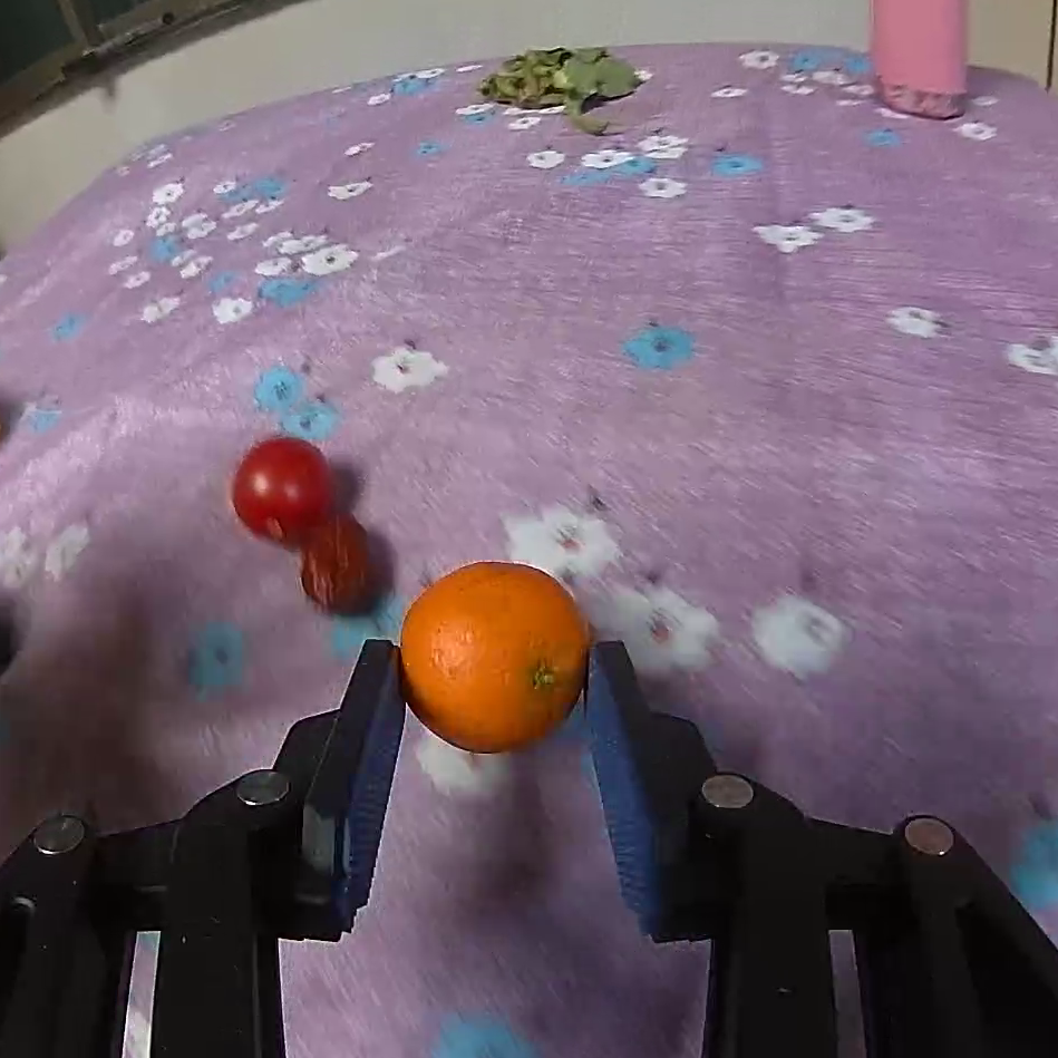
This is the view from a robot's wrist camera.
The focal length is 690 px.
Suppose the frame gets spun around a half turn. Would the small red fruit at (283, 491) then be to the left or right of the orange at (494, 647)? right
If a finger tracing straight across the picture must touch the small red fruit at (283, 491) before the pink bottle at (928, 84), does it start from the right or left? left
Between the pink bottle at (928, 84) and the orange at (494, 647), which would min() with key set to pixel x return, the pink bottle at (928, 84) or the orange at (494, 647)? the orange
Would a student be correct in claiming the camera is closer to the orange at (494, 647) than to the pink bottle at (928, 84)? yes
